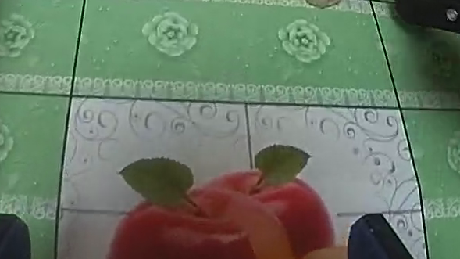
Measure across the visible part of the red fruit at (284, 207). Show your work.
Real size ≈ 4.3 cm
Edge pixels: (239, 171), (332, 245)
Size in the image = sqrt((332 - 239)^2 + (245 - 171)^2) = 119 px
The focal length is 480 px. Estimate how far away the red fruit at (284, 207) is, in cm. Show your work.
Distance = focal length * real size / size in the image = 480 * 4.3 / 119 = 17.3 cm
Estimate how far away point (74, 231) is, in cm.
15.5
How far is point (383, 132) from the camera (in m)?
0.183
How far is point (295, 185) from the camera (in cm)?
16.9
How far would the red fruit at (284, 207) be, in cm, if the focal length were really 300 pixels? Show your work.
Distance = focal length * real size / size in the image = 300 * 4.3 / 119 = 10.8 cm
